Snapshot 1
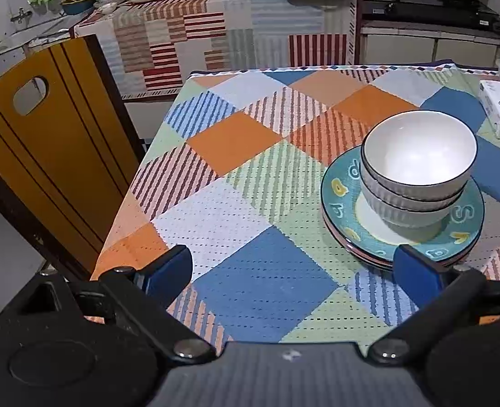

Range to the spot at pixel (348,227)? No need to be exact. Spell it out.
thirty-nine centimetres

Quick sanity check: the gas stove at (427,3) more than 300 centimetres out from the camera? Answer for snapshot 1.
no

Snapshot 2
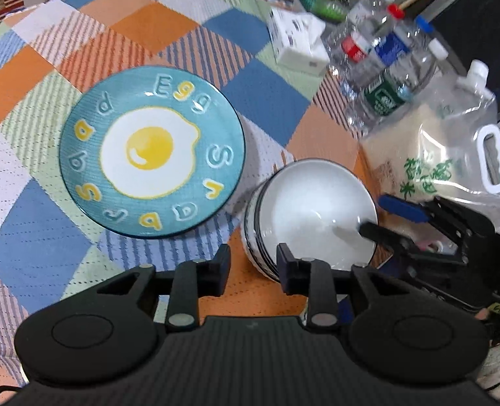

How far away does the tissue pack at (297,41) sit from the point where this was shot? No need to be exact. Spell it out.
thirty-six centimetres

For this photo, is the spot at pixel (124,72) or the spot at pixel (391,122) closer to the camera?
the spot at pixel (124,72)

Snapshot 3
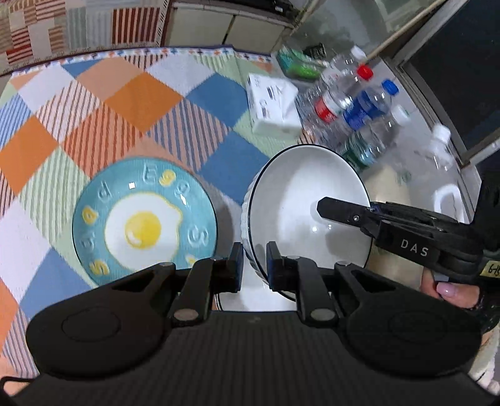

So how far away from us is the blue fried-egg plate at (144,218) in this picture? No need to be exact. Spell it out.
thirty-two centimetres

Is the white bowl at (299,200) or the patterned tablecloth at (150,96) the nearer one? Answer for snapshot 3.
the white bowl

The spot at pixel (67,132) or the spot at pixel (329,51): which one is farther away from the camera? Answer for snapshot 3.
the spot at pixel (329,51)

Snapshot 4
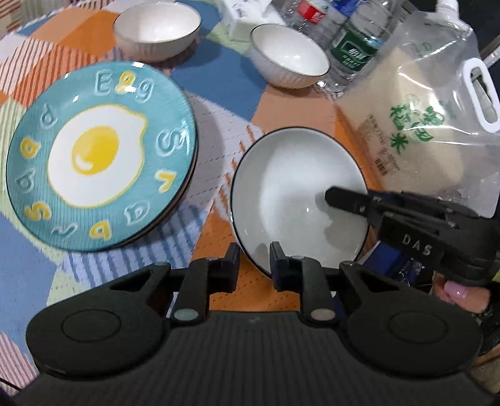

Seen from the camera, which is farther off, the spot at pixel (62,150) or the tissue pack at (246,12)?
the tissue pack at (246,12)

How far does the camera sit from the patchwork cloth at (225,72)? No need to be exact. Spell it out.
thirty-one centimetres

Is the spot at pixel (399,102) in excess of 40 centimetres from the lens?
no

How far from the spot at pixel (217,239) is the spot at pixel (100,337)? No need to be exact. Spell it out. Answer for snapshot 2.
twenty-three centimetres

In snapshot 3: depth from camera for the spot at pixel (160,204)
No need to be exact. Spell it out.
thirty-three centimetres

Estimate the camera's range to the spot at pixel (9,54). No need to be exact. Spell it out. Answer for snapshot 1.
one hundred fifty-three centimetres

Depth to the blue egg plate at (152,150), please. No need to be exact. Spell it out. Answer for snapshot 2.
twenty-six centimetres

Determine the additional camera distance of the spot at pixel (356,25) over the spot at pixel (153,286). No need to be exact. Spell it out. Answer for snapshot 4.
seventeen centimetres

